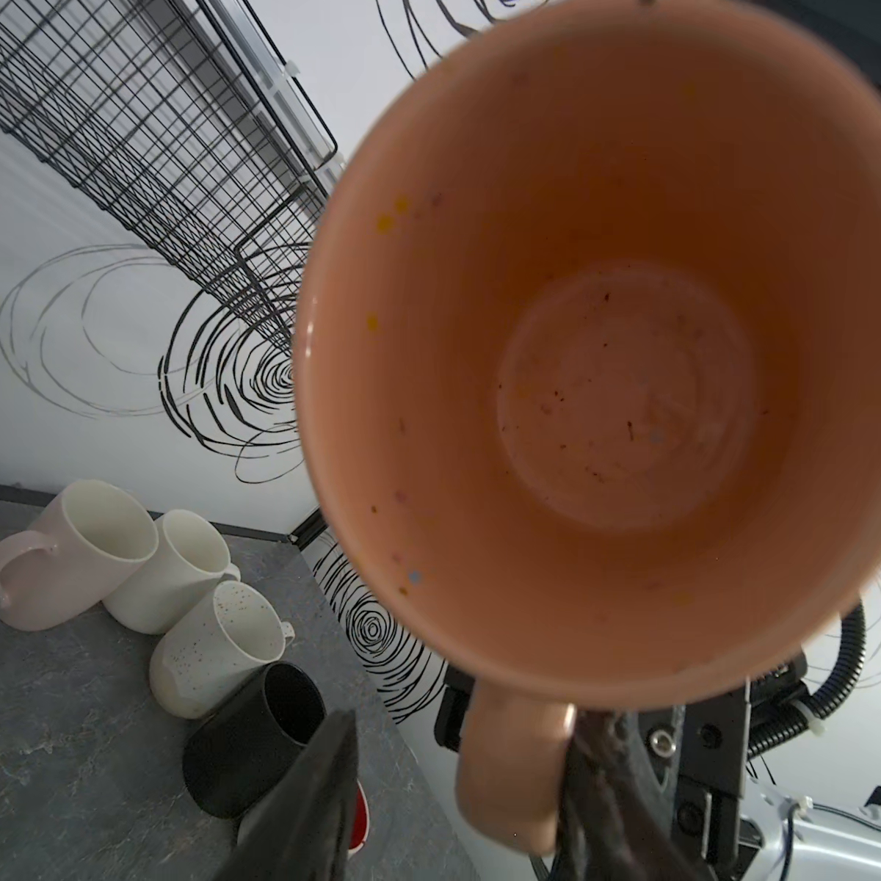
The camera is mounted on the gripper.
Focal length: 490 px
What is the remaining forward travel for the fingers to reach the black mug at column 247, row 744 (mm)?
207 mm from the fingertips.

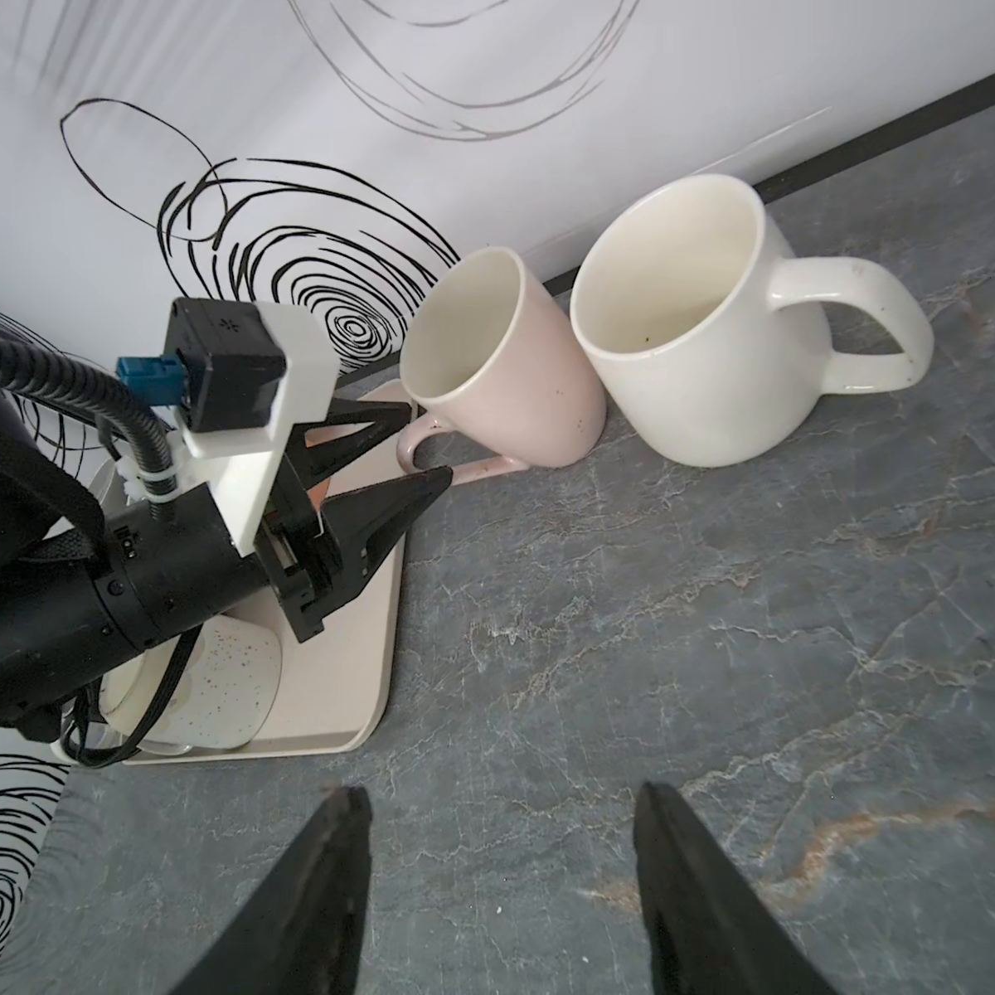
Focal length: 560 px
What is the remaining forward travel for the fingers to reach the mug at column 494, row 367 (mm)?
188 mm from the fingertips.

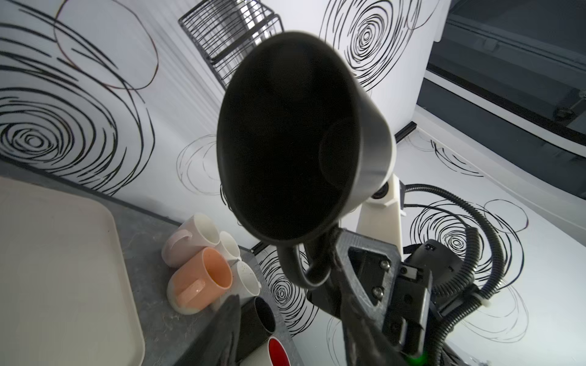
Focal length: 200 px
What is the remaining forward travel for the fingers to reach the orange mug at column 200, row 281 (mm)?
192 mm from the fingertips.

